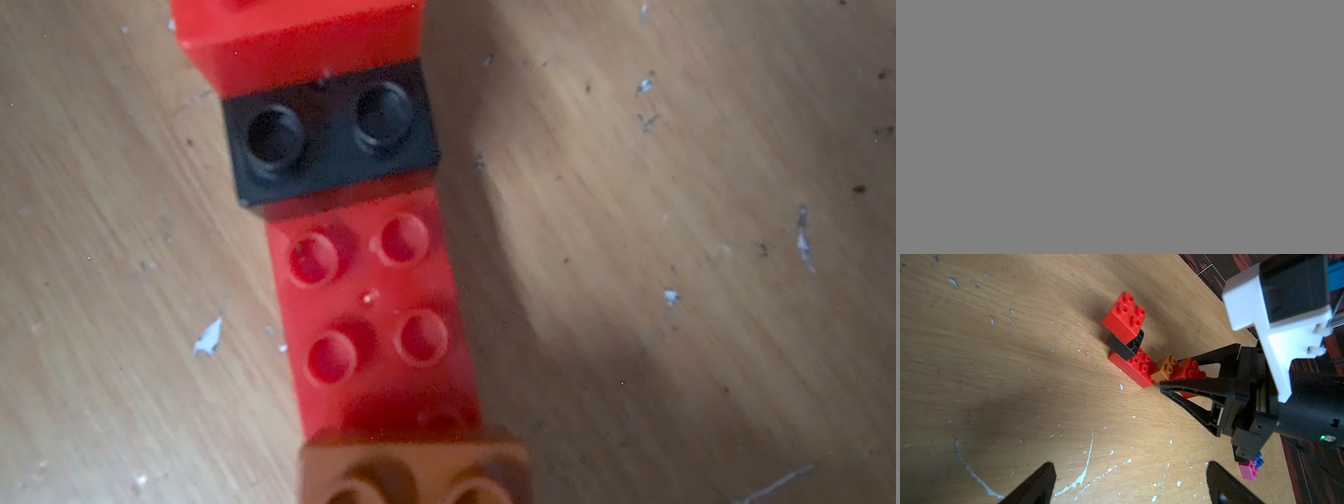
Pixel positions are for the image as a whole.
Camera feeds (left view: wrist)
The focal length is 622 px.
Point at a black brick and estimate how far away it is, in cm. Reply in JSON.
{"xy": [330, 139], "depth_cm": 9.1}
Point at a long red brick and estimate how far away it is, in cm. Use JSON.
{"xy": [376, 311], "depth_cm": 9.5}
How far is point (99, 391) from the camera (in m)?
0.127
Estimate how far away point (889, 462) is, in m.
0.129
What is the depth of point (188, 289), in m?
0.130
